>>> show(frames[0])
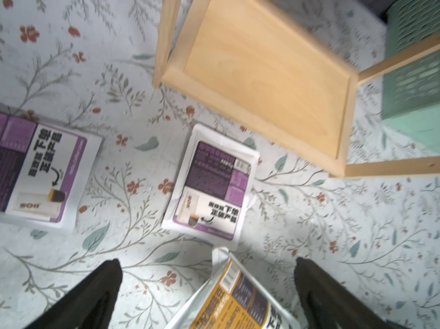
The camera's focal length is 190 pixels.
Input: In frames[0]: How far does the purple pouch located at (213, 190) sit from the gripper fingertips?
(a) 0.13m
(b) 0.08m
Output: a
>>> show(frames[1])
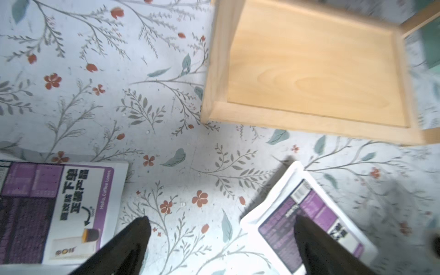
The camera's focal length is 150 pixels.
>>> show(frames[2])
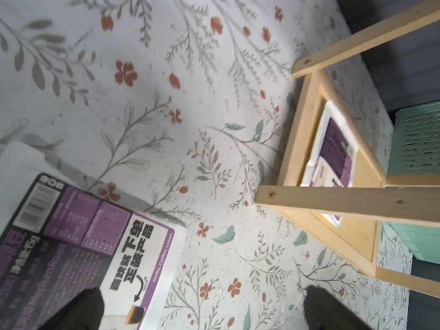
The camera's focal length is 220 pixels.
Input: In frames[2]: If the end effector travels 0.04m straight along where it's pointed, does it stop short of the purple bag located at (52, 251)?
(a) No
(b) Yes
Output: a
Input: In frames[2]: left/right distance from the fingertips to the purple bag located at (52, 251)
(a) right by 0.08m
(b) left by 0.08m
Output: b
